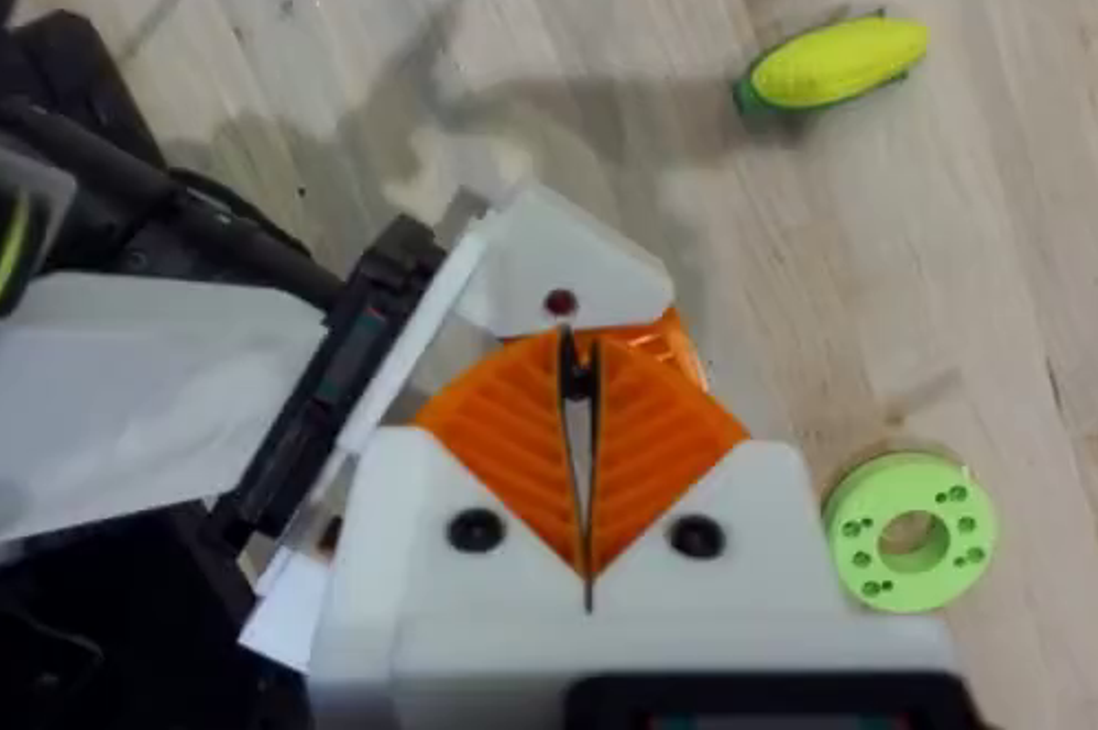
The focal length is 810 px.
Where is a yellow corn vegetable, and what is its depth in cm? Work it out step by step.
Position in the image: (835, 60)
Endpoints: (733, 97), (927, 32)
Size in the image = √((927 − 733)² + (97 − 32)²) = 205 px
Actual size ≈ 9.1 cm
Distance from the camera = focal length × actual size / size in the image = 810 × 9.1 / 205 = 36.0 cm
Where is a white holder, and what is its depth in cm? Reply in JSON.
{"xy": [557, 280], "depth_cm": 22.0}
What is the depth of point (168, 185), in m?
0.227
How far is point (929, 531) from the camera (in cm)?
44.3
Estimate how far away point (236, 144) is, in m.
0.392
